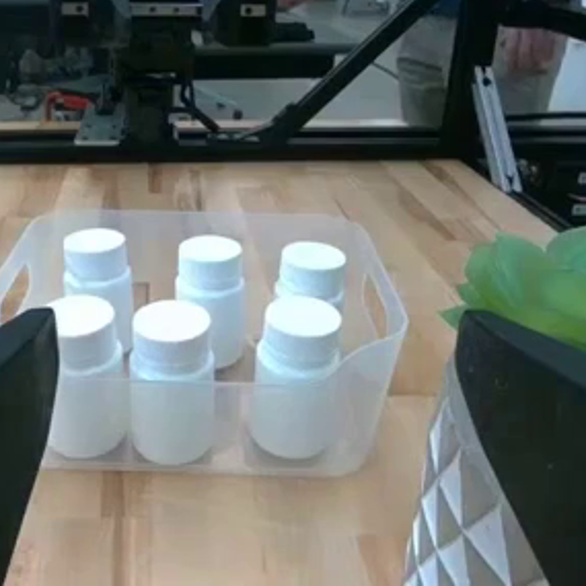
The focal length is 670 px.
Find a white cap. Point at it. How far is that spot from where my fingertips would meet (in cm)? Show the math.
Where the fingertips would meet: pixel (262, 339), depth ≈ 11.0 cm
White cap: pixel (97, 245), depth ≈ 39.1 cm
Forward = object depth - fingertip depth = 39.1 - 11.0 = 28.1 cm
Right of the fingertips ≈ -7.1 cm
Down from the fingertips ≈ -0.6 cm
Distance = √(forward² + right² + down²) = √(28.1² + (-7.1)² + (-0.6)²) = 29.0 cm
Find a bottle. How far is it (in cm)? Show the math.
Pixel: (169, 327)
Edge pixels: (172, 301), (172, 463)
Apparent span = 463 - 301 = 162 px
Actual span ≈ 8.5 cm
Depth = focal length × actual span / apparent span = 670 × 8.5 / 162 = 35.2 cm
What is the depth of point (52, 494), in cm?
32.3
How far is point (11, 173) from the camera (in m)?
0.78
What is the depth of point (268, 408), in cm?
33.1
